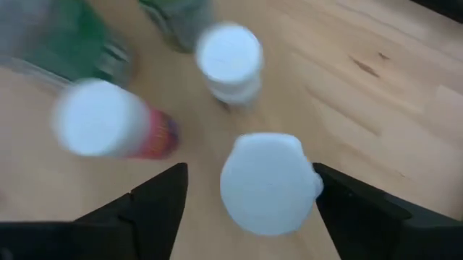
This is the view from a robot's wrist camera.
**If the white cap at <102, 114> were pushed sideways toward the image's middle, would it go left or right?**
right

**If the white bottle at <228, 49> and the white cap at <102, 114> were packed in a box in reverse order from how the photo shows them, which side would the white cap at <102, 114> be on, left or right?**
right

